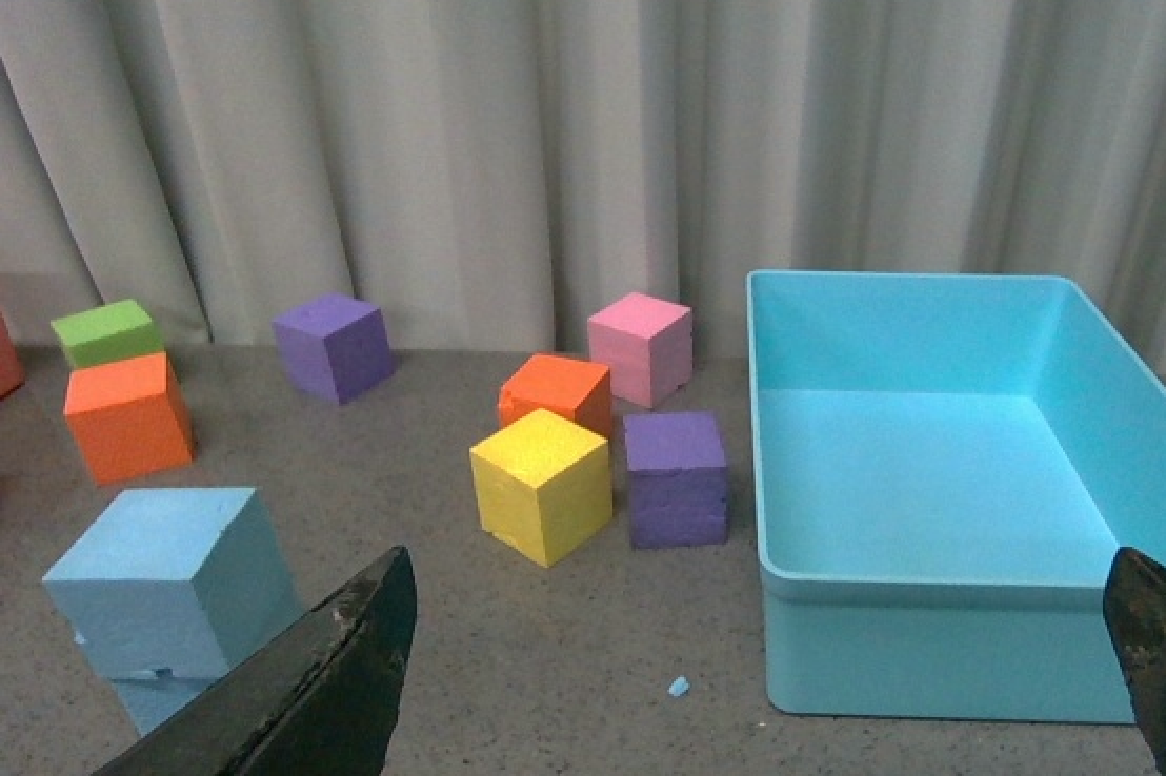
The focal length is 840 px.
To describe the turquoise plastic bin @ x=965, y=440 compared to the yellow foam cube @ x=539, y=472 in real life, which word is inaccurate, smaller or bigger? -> smaller
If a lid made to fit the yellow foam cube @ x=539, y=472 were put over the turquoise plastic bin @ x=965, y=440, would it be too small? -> yes
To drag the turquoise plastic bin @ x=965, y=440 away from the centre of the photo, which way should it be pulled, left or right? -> right
